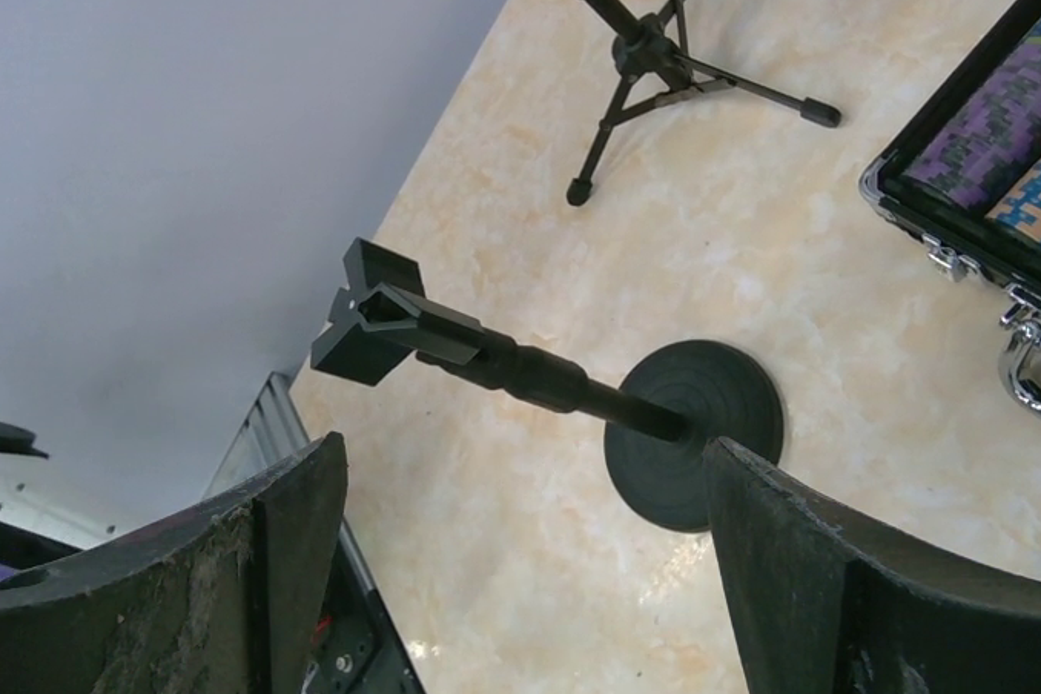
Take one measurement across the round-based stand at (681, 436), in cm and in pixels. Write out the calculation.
Physical size: about 10.9 cm
Endpoints: (622, 495), (757, 363)
Size in pixels = sqrt((757 - 622)^2 + (495 - 363)^2) = 189 px
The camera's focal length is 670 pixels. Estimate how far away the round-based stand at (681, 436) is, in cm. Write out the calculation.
Distance from the camera = focal length * physical size / size in pixels = 670 * 10.9 / 189 = 38.6 cm
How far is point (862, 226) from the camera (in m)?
0.350
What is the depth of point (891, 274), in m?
0.332
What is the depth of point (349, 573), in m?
0.568
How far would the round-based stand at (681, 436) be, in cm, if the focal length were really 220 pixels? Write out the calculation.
Distance from the camera = focal length * physical size / size in pixels = 220 * 10.9 / 189 = 12.7 cm
